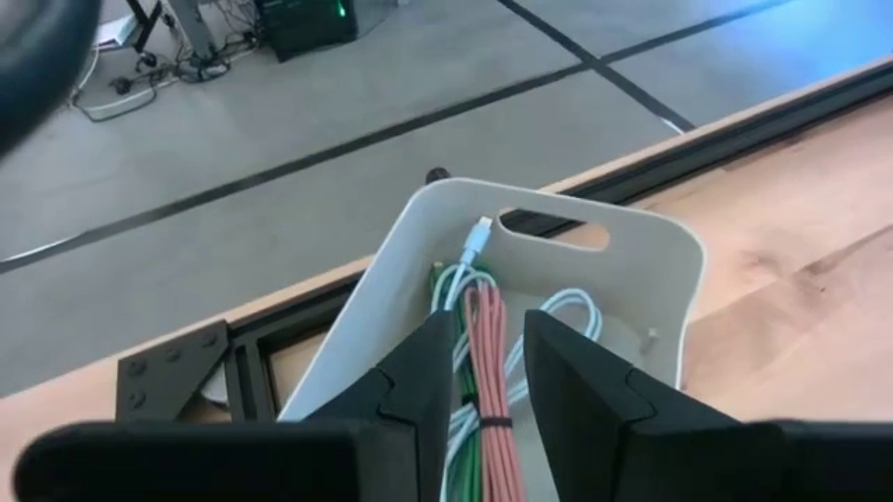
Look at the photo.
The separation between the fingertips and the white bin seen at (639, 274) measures 153 mm.
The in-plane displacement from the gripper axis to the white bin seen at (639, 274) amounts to 88 mm to the right and 33 mm down.
